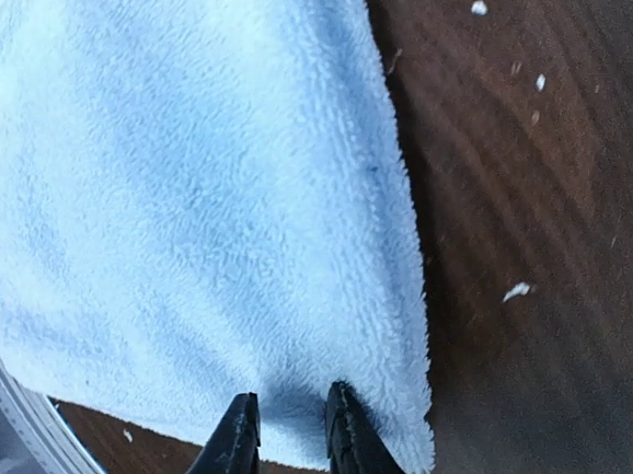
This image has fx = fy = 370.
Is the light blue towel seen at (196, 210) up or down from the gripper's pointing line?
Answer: up
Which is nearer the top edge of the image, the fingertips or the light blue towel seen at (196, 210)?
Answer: the light blue towel seen at (196, 210)
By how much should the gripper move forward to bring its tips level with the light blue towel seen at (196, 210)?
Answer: 0.9 in
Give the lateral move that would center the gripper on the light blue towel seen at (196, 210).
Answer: 1.0 in to the left
